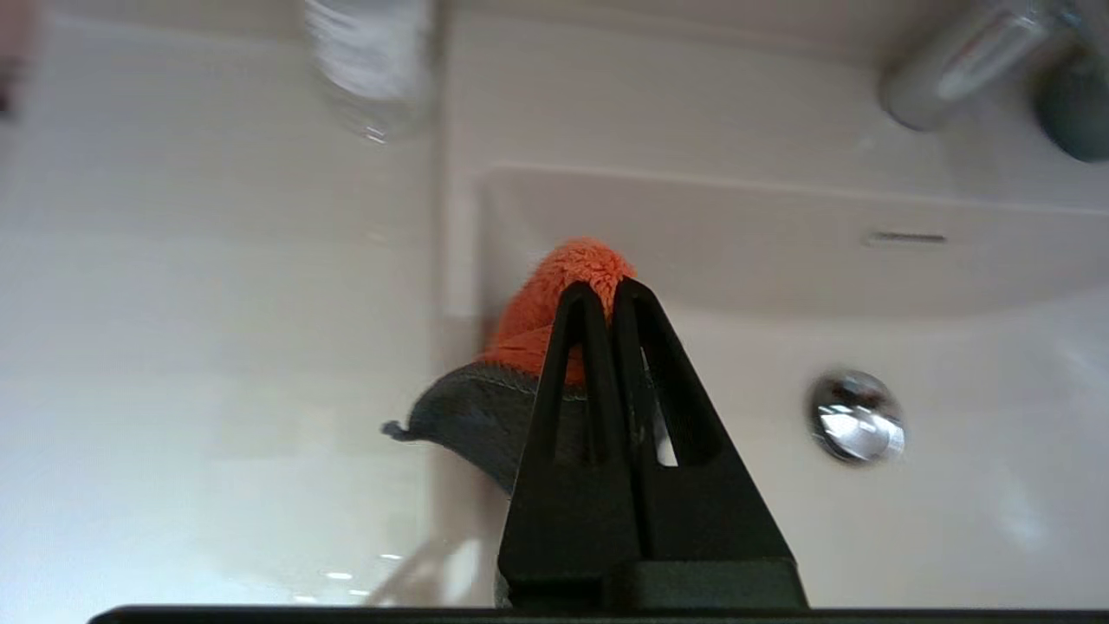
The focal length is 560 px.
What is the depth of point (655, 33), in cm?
35.6
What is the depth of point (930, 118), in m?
0.363
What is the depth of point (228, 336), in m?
0.283
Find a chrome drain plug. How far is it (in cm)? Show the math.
Location: (856, 410)
Edge pixels: (848, 370), (863, 462)
Size in pixels = sqrt((863 - 848)**2 + (462 - 370)**2) = 93 px
Actual size ~ 6.6 cm
Depth = focal length * actual size / size in pixels = 560 * 6.6 / 93 = 39.7 cm
